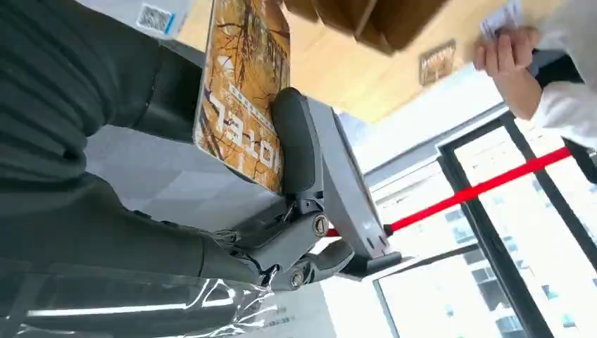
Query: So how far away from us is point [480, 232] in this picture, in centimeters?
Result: Close to 275 centimeters.
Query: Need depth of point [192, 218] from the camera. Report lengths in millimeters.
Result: Its depth is about 3124 millimeters.
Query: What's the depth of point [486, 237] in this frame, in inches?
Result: Point [486, 237] sits about 107 inches away.
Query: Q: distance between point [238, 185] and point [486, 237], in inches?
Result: roughly 89 inches
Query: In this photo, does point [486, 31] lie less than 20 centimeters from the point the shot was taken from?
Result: nope
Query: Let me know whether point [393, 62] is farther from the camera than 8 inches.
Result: yep
